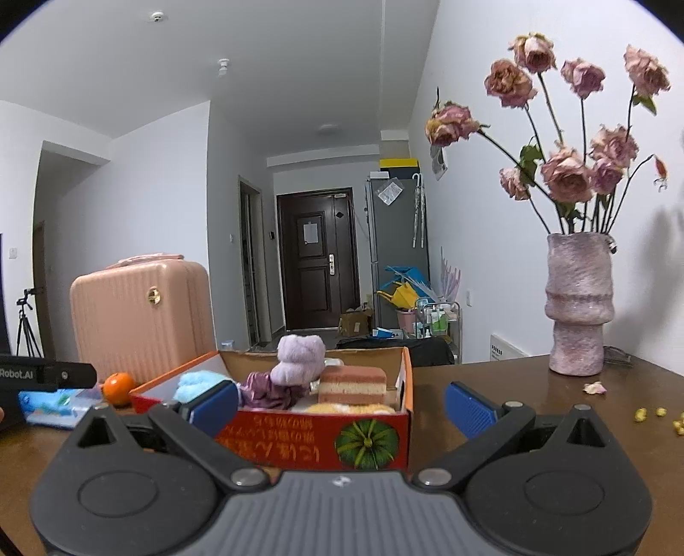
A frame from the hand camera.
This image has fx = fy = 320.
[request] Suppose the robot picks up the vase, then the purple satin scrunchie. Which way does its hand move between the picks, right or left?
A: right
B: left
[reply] B
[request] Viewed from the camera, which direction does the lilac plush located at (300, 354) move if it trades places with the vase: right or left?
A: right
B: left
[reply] A
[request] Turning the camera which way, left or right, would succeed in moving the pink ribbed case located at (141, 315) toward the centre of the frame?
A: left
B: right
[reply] A
